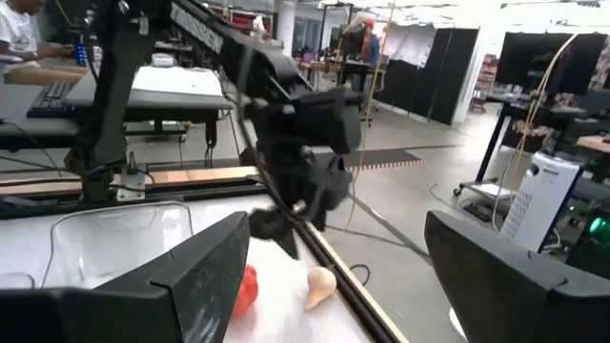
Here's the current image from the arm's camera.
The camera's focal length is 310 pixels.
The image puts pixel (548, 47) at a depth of 2.67 meters.
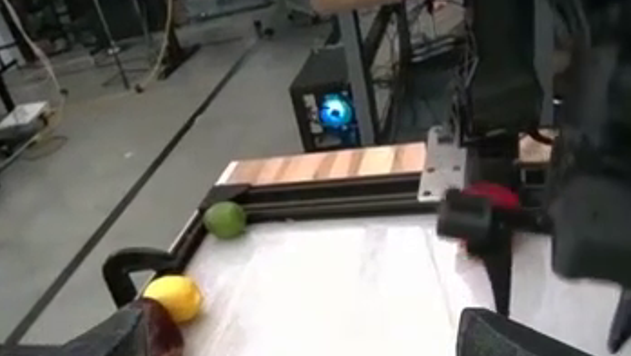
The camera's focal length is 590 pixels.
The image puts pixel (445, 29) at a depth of 3.18 meters.
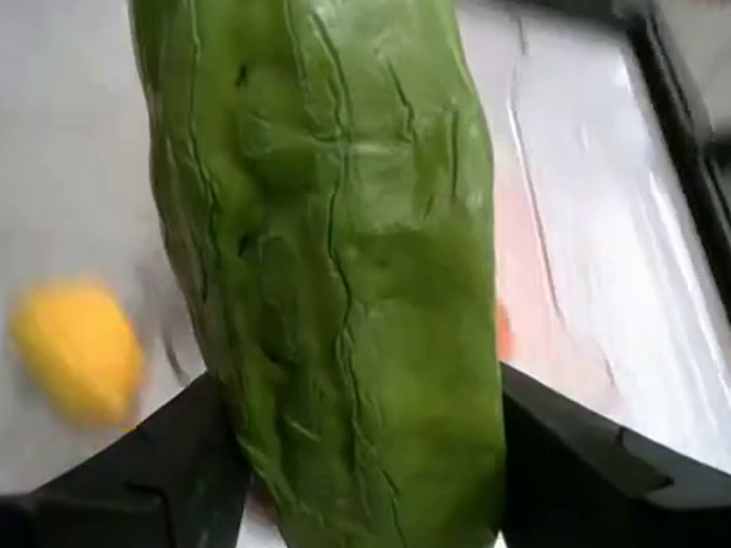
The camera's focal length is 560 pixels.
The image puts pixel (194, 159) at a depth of 0.07 meters.
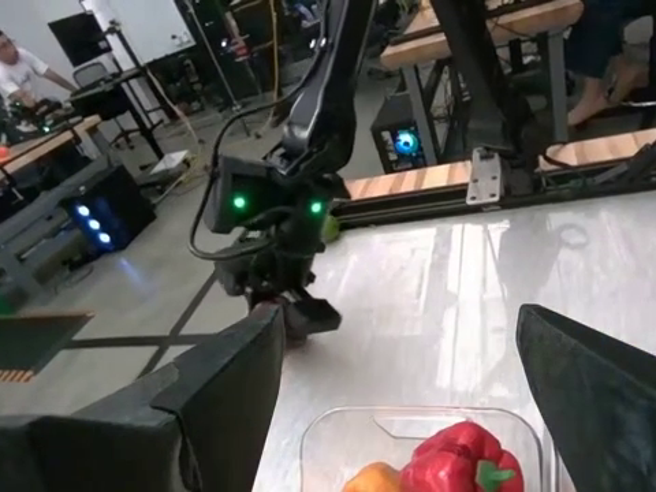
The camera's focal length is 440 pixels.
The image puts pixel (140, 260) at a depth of 3.23 meters.
